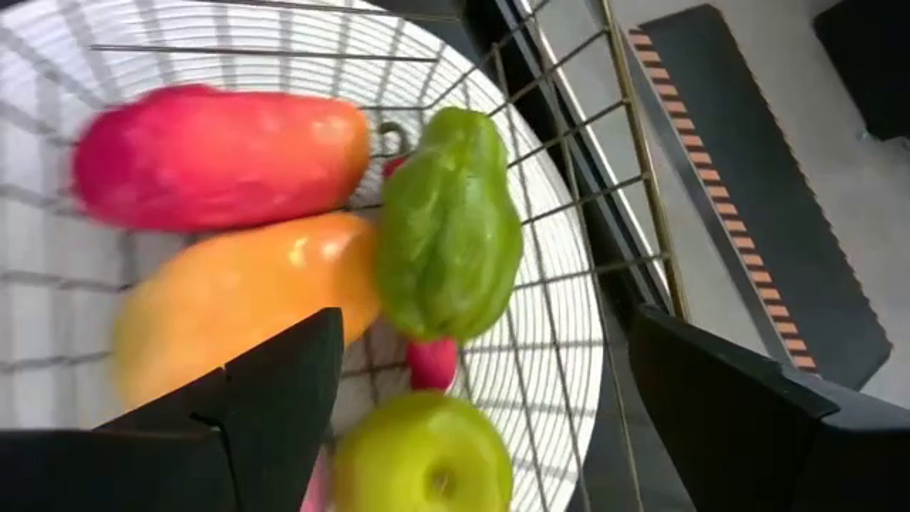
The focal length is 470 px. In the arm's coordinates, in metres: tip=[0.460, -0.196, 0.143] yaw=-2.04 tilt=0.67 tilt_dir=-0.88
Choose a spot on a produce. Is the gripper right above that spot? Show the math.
Produce: at (448, 242)
Spot straight below the gripper: (419, 347)
Error right in the picture ≈ 0.004 m
Error up in the picture ≈ 0.037 m
Picture right, in the arm's axes = (cos(yaw), sin(yaw)) = (cos(-2.04), sin(-2.04)) = (-0.452, -0.892)
Picture up, in the arm's axes = (-sin(yaw), cos(yaw)) = (0.892, -0.452)
Move = error right × picture right + error up × picture up = 0.004 × (-0.452, -0.892) + 0.037 × (0.892, -0.452) = (0.031, -0.020) m
New position = tip + move = (0.460, -0.196) + (0.031, -0.020) = (0.491, -0.216) m
Length of the move = √(0.031² + (-0.020)²) = 0.037 m
Lined up (within 0.02 m)? 0.037 ≥ 0.02, so no
